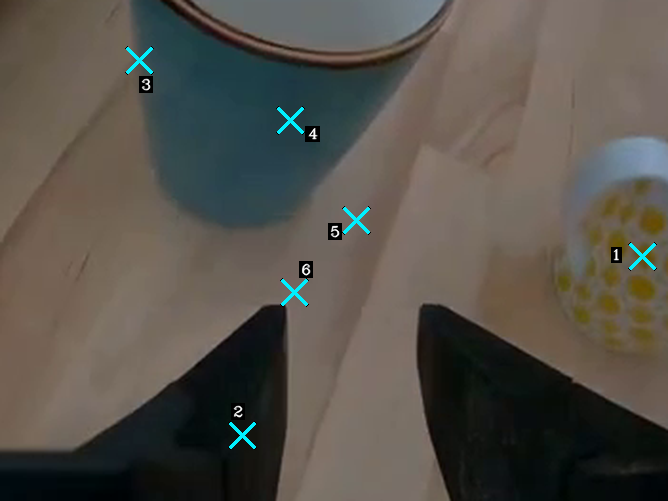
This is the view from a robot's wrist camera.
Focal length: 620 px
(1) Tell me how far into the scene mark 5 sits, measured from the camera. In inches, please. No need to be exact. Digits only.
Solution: 11
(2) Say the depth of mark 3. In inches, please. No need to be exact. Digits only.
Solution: 7
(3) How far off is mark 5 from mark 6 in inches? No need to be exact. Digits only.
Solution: 2
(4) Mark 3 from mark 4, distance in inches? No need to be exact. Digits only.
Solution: 2
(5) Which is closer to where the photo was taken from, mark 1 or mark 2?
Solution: mark 2
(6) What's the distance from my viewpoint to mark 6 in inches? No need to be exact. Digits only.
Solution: 10
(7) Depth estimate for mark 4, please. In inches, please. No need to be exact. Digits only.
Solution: 7
